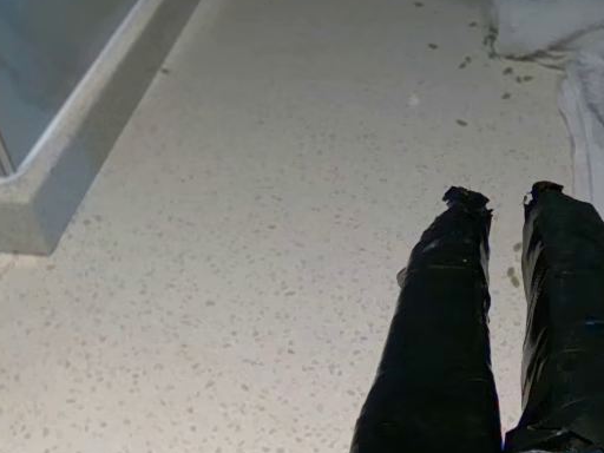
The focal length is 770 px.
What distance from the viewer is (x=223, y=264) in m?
0.454

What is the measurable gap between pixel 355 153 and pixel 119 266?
0.174m

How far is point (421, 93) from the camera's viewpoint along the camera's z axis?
23.24 inches

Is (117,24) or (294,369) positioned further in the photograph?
(117,24)

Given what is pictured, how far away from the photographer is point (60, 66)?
497mm

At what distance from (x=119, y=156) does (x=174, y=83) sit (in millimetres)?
97

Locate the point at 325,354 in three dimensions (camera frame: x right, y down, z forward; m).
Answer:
(0.012, 0.067, 0.400)

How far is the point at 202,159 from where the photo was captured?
532mm

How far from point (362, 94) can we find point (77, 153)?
21.1 centimetres

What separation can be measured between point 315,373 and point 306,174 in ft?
0.546

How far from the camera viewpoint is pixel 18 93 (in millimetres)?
451

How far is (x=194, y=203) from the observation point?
0.497 metres

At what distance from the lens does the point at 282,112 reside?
1.884ft

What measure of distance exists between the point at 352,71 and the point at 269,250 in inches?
8.40

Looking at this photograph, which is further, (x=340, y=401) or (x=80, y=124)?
(x=80, y=124)

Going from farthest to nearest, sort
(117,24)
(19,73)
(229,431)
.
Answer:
(117,24) > (19,73) > (229,431)

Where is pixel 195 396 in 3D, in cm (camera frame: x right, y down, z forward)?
(-5.1, 8.4, 38.5)

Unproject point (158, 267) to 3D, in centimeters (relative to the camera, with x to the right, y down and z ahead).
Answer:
(-8.0, 2.4, 45.5)

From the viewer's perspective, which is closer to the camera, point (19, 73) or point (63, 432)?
point (63, 432)

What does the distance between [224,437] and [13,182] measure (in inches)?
7.47

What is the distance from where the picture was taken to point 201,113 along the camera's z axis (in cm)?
57.5

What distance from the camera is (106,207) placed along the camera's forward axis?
0.496m

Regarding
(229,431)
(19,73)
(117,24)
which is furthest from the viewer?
(117,24)
